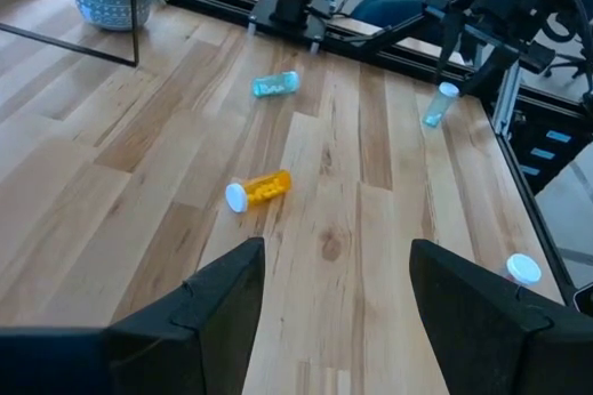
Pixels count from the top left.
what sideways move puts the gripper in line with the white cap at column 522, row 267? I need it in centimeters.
About 16.8 cm right, I think.
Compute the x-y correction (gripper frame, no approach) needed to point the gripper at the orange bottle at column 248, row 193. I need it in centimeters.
Move the gripper 7.0 cm left and 6.4 cm down.
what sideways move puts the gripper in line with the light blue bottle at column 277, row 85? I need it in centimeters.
About 5.7 cm left, I think.
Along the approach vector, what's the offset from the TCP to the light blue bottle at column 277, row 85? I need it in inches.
Still 16.4 in.
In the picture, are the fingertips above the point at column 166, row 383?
Yes.
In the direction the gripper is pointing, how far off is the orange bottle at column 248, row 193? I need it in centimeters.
It's 23.0 cm.
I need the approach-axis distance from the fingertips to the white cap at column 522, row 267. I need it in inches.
6.8 in ahead.
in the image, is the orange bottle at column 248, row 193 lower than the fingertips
No.
